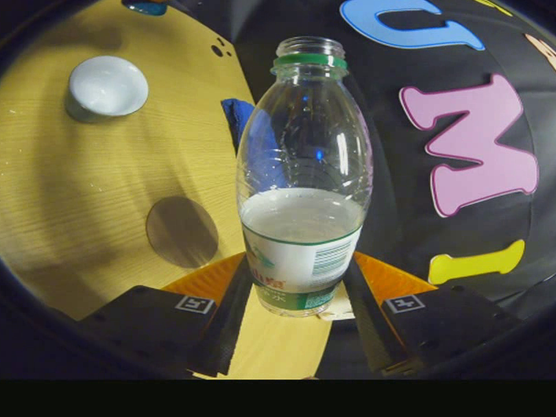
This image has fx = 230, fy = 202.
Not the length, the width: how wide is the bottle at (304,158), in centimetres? Close to 6.0 cm.
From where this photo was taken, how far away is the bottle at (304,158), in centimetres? Maybe 8.5 cm.
